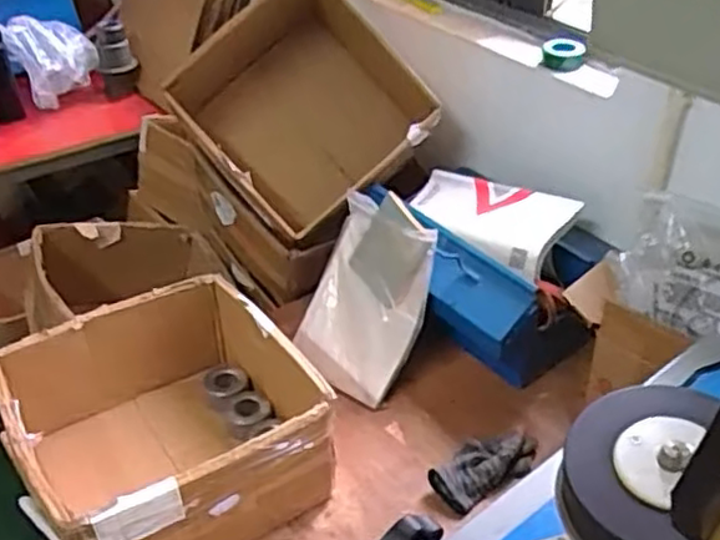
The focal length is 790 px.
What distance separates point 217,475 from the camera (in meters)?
0.842

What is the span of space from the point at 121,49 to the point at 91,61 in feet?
0.258

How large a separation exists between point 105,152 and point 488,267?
1.051 m

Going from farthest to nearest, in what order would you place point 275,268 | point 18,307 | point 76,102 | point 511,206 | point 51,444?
point 76,102 → point 18,307 → point 275,268 → point 511,206 → point 51,444

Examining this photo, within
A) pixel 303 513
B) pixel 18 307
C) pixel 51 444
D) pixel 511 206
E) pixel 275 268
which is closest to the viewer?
pixel 303 513

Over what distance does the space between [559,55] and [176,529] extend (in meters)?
0.858

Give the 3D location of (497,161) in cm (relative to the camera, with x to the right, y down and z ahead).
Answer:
(24.0, -18.5, 137.6)

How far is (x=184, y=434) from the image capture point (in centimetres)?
108.2

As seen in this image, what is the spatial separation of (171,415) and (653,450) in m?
0.774

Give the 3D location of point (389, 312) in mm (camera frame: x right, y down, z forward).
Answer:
(43, 63, 1140)

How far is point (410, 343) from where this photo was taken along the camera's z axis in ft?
3.728

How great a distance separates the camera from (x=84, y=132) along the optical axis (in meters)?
1.810

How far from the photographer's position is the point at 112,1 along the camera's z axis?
83.52 inches

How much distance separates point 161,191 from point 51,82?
15.95 inches

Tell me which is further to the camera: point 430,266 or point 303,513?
point 430,266

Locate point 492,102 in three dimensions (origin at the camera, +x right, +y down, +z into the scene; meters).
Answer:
(0.225, -0.279, 1.345)

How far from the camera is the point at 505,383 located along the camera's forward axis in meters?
1.133

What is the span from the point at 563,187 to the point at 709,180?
353 millimetres

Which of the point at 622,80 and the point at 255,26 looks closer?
the point at 622,80

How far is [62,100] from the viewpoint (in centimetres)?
189.1

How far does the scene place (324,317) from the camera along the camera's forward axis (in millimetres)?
1206

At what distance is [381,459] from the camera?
1.062m

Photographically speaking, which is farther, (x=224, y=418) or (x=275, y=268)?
(x=275, y=268)
